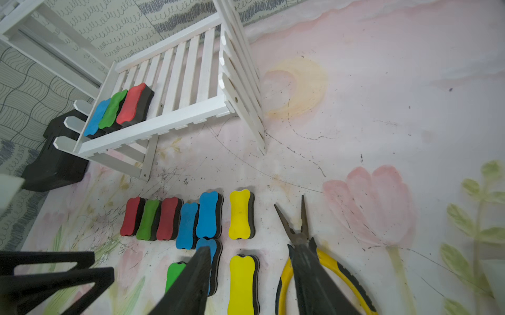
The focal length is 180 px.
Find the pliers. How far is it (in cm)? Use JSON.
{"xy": [342, 302], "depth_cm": 5.9}
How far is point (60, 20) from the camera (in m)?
0.307
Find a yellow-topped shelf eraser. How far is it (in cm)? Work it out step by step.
Location: (241, 198)
Edge pixels: (231, 214), (253, 214)
Size in pixels = 253 - 231 = 22 px
Actual size ≈ 3.5 cm
Distance = focal length × actual size / size in pixels = 180 × 3.5 / 22 = 28.6 cm
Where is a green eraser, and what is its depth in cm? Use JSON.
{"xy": [150, 222], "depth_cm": 33.6}
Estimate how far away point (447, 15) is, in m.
0.307
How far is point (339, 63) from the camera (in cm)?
34.8
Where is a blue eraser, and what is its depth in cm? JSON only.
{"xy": [186, 237], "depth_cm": 29.7}
